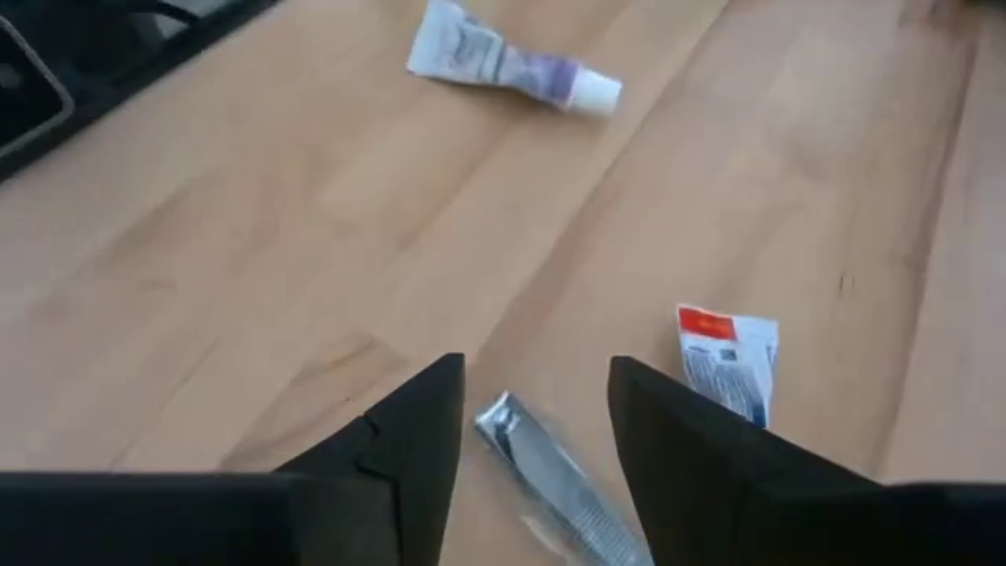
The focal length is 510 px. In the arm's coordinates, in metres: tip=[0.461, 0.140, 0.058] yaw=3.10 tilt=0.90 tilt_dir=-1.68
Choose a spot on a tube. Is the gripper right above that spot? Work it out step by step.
Tube: pixel (462, 54)
Where the gripper would land: (519, 435)
Gap right in the image ≈ -0.024 m
Gap up in the image ≈ 0.169 m
Image right, in the arm's axes = (cos(yaw), sin(yaw)) = (cos(3.10), sin(3.10)) = (-0.999, 0.042)
Image up, in the arm's axes = (-sin(yaw), cos(yaw)) = (-0.042, -0.999)
Move = gap right × image right + gap up × image up = -0.024 × (-0.999, 0.042) + 0.169 × (-0.042, -0.999) = (0.017, -0.170) m
New position = tip + move = (0.461, 0.140) + (0.017, -0.170) = (0.478, -0.030) m
Distance to move = √(0.017² + (-0.170)²) = 0.171 m
Lined up (within 0.02 m)? 0.171 ≥ 0.02, so no
